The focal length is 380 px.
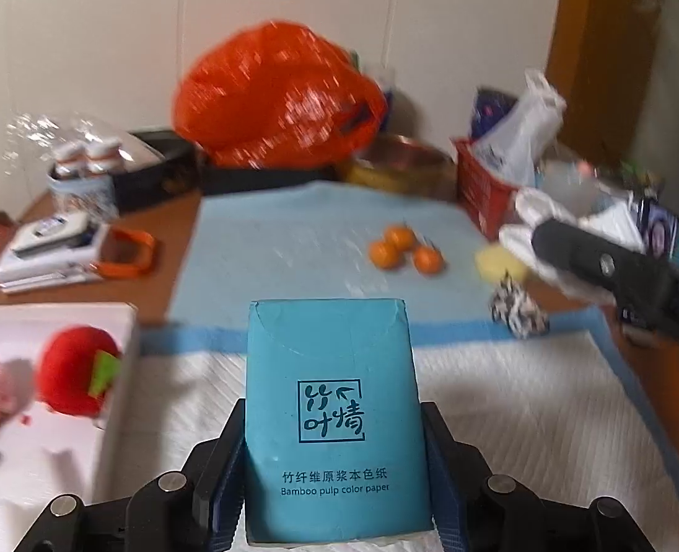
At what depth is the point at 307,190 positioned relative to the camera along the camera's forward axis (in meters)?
0.515

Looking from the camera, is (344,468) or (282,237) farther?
(282,237)

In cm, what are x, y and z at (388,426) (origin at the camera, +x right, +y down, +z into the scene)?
(1.3, 3.9, 9.4)

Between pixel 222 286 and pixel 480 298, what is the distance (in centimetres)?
27.7

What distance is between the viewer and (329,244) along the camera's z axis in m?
0.459

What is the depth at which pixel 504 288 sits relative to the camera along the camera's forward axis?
0.373 metres

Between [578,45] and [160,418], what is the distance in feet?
3.090

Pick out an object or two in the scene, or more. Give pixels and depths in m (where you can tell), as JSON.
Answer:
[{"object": "teal tissue pack", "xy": [332, 418], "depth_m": 0.094}, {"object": "black-and-white scrunchie", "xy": [520, 312], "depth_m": 0.343}, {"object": "red plush apple", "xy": [78, 371], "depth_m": 0.206}, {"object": "desk", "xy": [166, 288], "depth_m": 0.365}, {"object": "white box", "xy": [117, 412], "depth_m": 0.221}, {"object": "metal bowl", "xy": [408, 160]}]

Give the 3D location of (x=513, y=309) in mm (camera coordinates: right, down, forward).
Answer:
(171, 30, 345)

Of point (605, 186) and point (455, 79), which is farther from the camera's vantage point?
point (455, 79)

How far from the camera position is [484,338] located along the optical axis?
351mm

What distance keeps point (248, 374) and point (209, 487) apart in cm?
3.7

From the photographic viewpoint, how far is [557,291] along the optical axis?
0.436m

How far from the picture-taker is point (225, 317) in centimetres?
33.8

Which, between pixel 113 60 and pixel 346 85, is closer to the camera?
pixel 346 85

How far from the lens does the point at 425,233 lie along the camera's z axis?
1.670ft

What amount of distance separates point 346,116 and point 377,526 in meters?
0.484

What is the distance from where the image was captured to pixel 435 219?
1.785 ft
